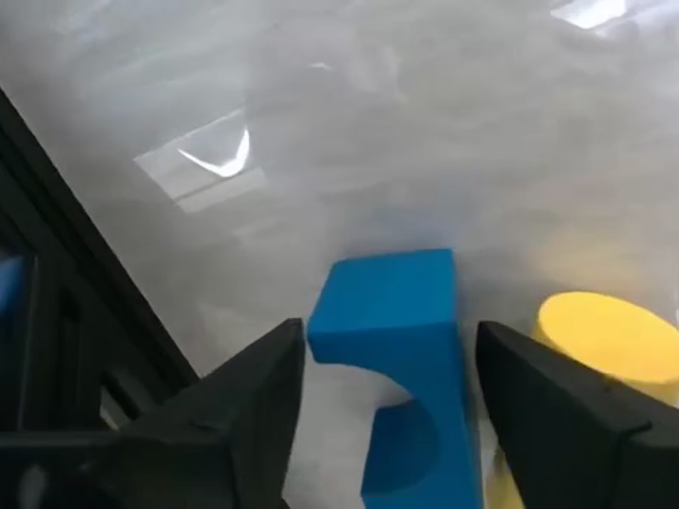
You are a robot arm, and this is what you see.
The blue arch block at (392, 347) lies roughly 1.5 cm from the fingertips.
